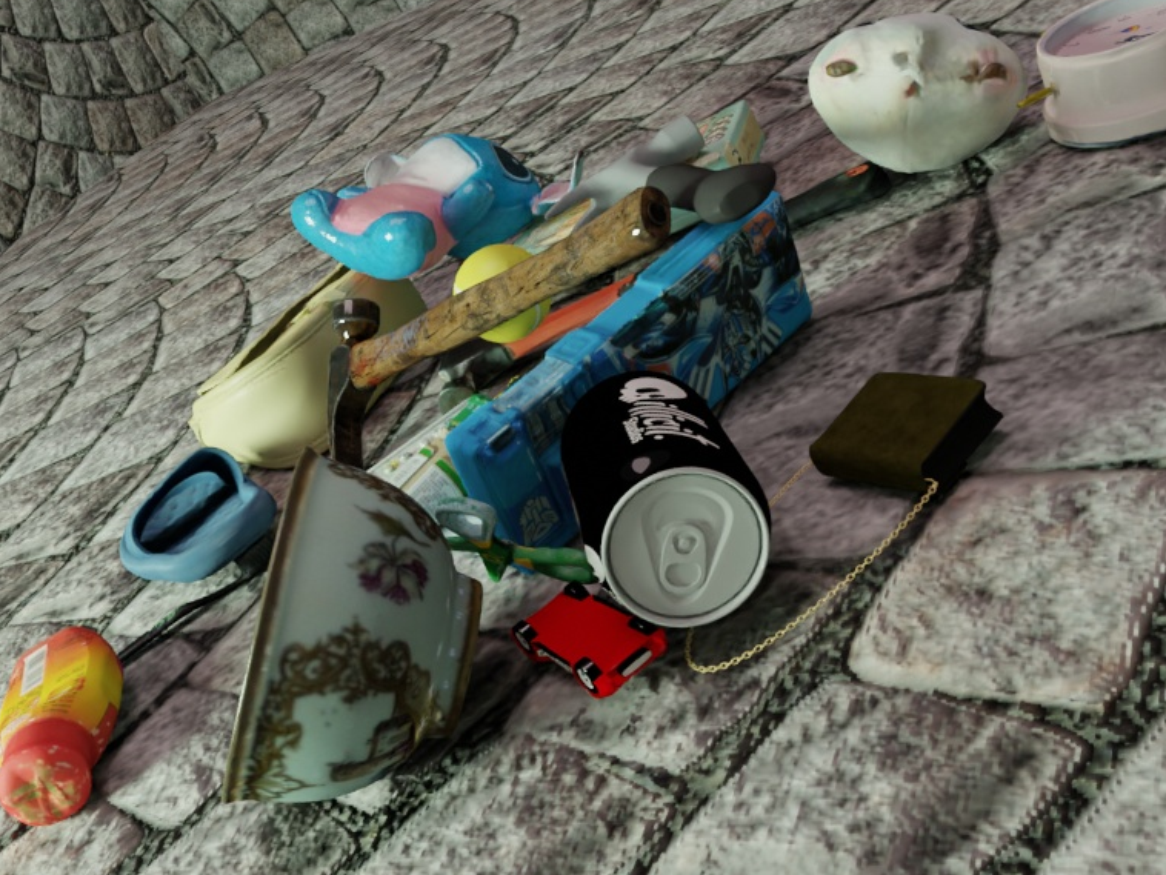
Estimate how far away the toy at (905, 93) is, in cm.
94.4
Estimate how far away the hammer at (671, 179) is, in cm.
85.9
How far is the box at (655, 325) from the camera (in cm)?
80.0
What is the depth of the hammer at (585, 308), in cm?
97.0
